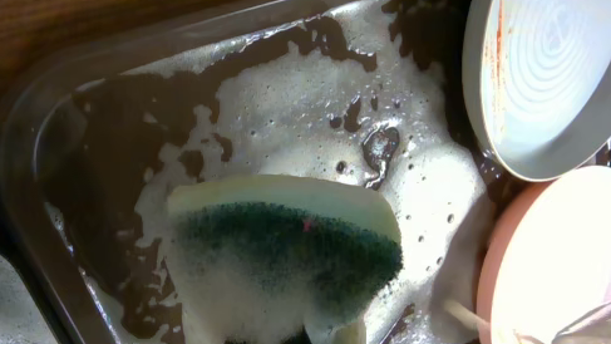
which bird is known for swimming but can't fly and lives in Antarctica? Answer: The penguin
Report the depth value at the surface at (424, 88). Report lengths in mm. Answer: The surface at (424, 88) sits 220 millimeters from the camera.
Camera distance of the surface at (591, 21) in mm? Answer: The distance from the camera to the surface at (591, 21) comes out to 297 millimeters.
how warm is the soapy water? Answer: Can't tell from the photo.
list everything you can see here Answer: A soapy sponge with a dark green scouring side, a dark pan or tray with suds, a white dish, a pinkish round item, and a brown surface.
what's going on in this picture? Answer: A close-up of a foamy two-sided sponge over a dark, suds-covered pan or tray, with a white dish and a pinkish round item at the right.
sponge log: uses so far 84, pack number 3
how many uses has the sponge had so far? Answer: 84 uses
